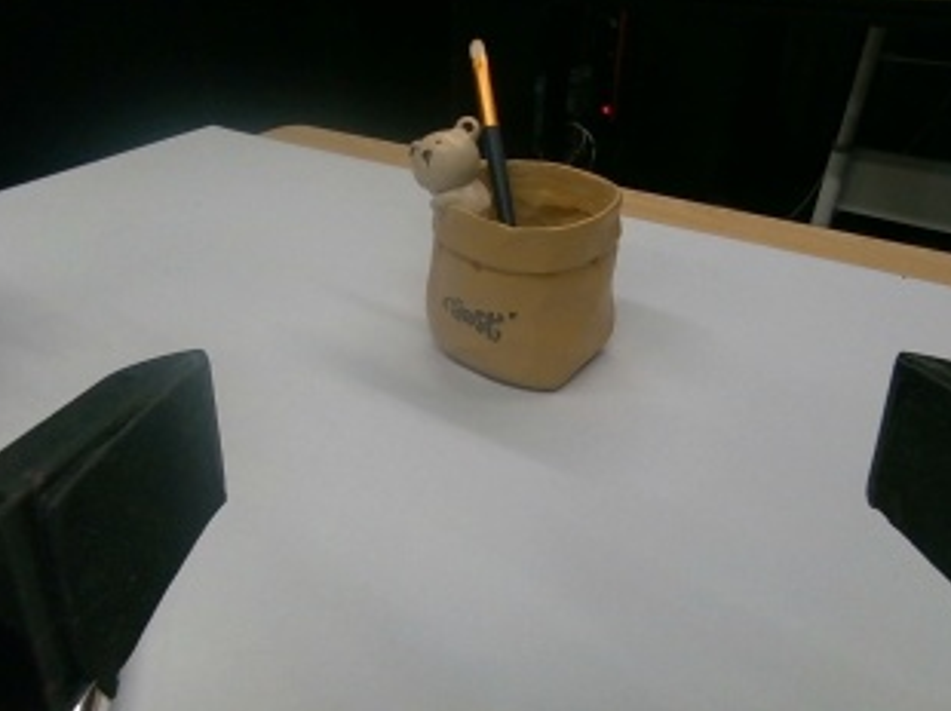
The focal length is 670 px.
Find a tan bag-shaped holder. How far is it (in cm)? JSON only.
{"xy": [519, 283], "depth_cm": 25.7}
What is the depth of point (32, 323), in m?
0.350
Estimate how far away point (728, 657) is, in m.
0.184
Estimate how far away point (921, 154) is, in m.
1.433
